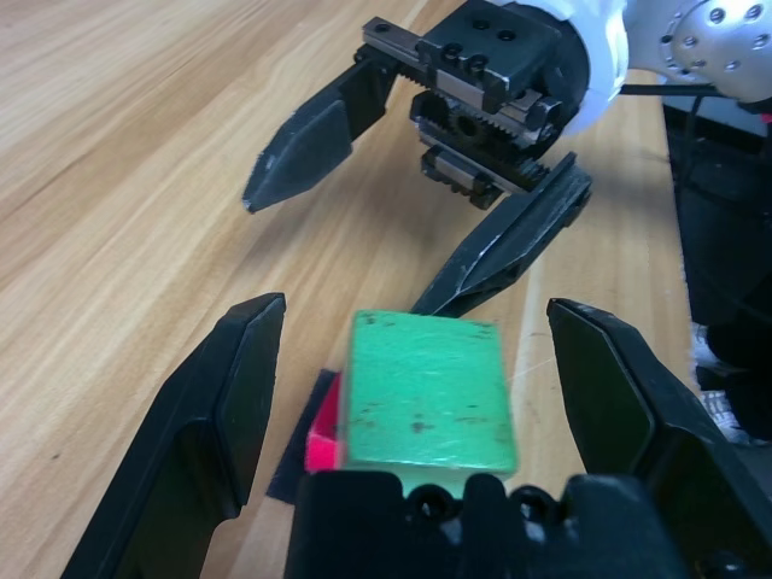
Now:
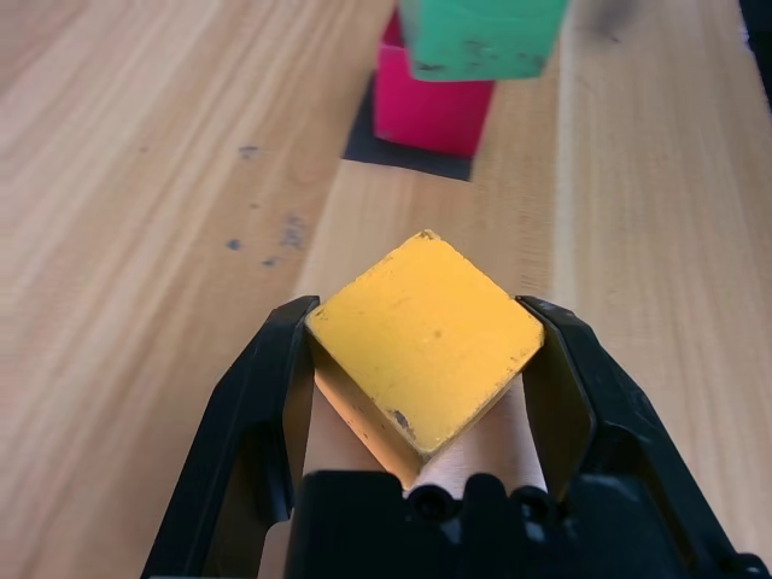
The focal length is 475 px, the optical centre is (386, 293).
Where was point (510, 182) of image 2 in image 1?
hidden
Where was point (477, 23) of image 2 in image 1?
hidden
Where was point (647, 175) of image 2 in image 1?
hidden
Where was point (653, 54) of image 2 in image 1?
hidden
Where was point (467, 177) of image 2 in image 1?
hidden
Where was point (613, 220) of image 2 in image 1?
out of view
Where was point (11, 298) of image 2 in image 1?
out of view
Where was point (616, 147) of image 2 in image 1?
hidden
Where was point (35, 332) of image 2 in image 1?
out of view
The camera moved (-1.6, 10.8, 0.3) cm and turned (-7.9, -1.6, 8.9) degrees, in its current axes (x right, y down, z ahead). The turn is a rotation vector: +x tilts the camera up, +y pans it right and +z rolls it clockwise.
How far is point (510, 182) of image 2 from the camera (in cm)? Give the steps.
Same point in image 1: hidden, so can't triangulate
Depth ~ 17.5 cm
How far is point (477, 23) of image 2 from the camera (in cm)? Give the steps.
Same point in image 1: hidden, so can't triangulate
Depth ~ 12.4 cm
